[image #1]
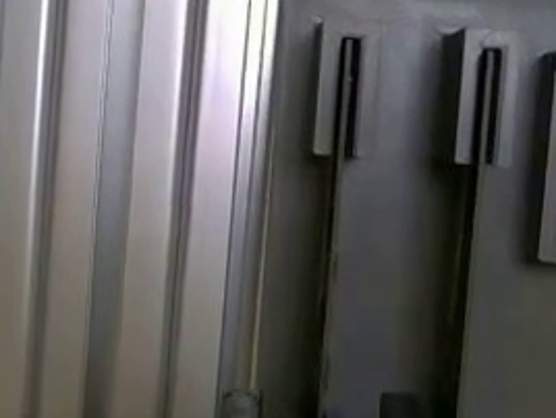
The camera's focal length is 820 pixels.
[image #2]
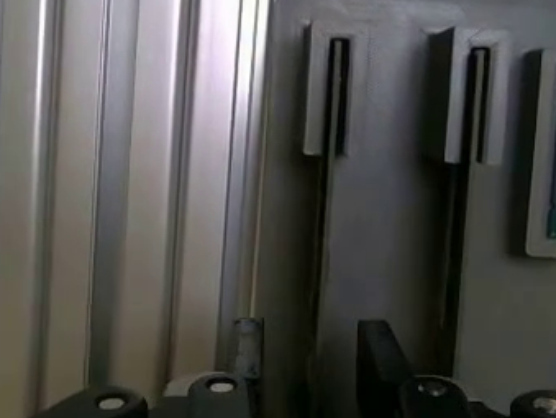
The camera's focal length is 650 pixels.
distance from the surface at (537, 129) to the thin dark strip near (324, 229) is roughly 6.5 cm
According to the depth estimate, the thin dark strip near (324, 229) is 18.9 cm from the camera.
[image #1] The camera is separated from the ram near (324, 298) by 23.4 cm.
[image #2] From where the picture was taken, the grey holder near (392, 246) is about 19.2 cm away.
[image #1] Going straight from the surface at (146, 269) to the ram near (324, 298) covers 5.3 cm.
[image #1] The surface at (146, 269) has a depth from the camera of 24.0 cm.
